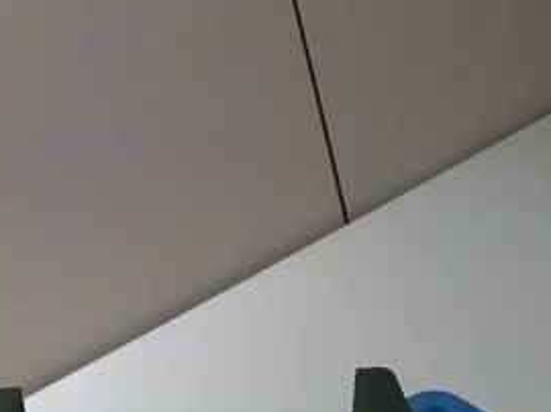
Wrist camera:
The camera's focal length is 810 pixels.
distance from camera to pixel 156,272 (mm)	595
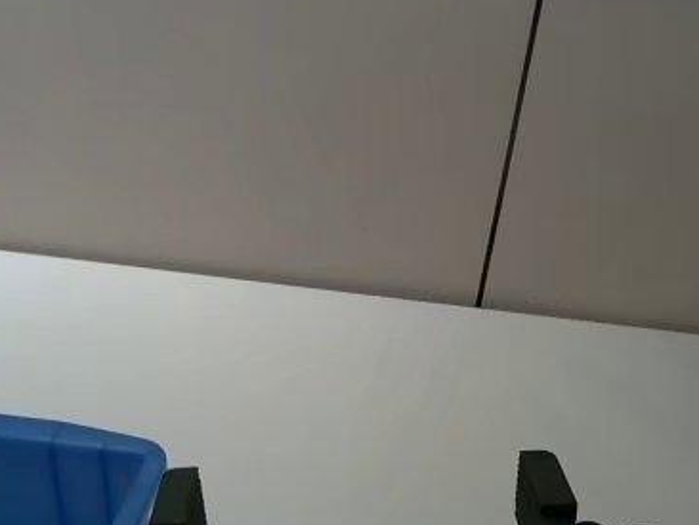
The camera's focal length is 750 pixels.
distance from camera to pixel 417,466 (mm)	439
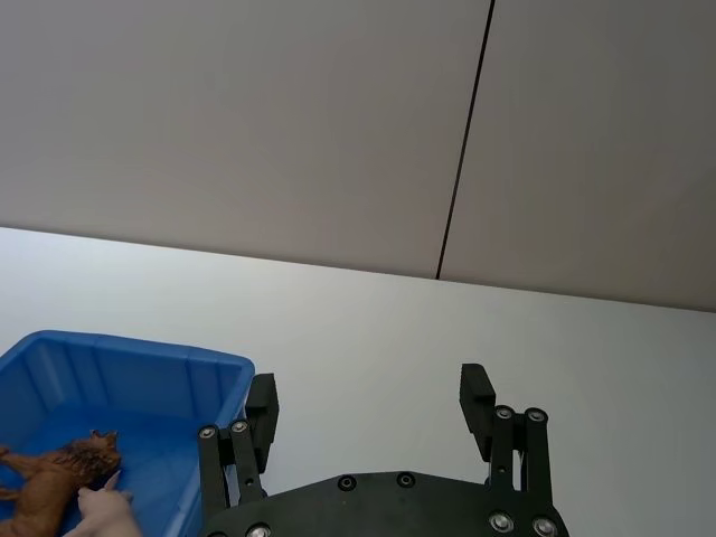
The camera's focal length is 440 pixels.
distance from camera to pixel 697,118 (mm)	459
